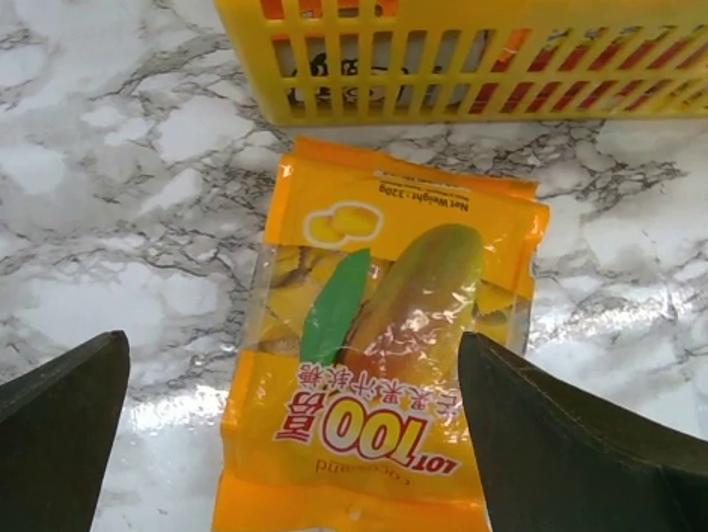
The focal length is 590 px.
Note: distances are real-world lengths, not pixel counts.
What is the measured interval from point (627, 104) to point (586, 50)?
0.245 feet

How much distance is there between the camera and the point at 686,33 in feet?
0.884

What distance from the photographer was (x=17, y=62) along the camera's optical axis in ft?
1.178

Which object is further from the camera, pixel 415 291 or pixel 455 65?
pixel 455 65

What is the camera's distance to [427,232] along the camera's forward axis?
0.269m

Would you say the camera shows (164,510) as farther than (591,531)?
Yes

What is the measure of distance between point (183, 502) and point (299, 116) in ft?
0.719

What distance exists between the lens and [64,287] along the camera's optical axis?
32.4cm

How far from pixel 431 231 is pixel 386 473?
0.109 m

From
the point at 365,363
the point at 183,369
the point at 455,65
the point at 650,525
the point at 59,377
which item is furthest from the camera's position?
the point at 183,369

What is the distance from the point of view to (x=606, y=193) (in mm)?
360

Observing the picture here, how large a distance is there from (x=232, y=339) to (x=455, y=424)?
0.134m

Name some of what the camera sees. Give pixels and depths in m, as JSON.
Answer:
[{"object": "packet", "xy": [380, 356], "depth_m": 0.251}]

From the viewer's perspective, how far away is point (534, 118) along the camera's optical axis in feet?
1.162

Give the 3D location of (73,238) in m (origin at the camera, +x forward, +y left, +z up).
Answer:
(0.332, 0.163, 0.016)

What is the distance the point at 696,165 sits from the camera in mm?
368

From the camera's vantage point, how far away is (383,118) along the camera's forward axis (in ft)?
1.127

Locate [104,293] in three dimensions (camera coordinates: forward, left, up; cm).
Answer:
(32.5, 14.1, -1.5)
